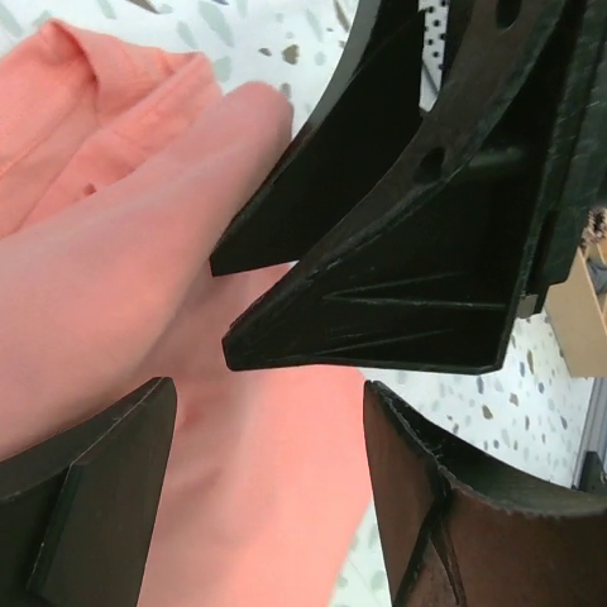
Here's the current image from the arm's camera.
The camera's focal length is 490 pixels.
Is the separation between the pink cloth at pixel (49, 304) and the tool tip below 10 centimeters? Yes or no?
yes

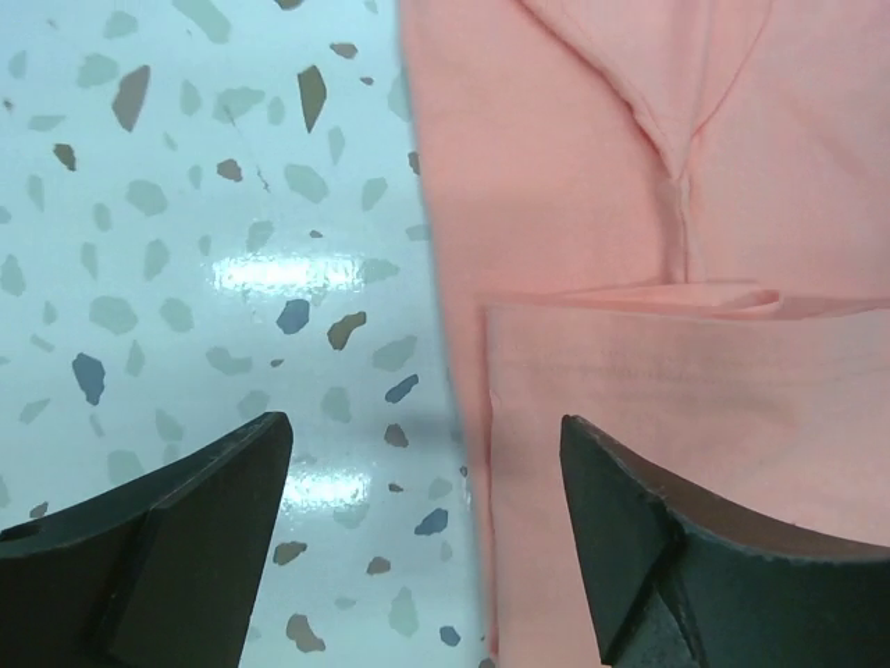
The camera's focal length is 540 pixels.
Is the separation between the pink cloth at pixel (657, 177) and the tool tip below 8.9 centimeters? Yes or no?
no

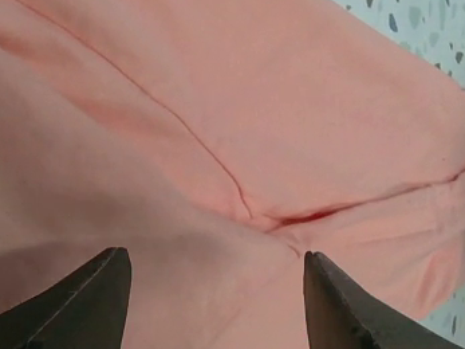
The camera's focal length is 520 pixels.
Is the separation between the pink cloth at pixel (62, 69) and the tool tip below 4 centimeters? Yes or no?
no

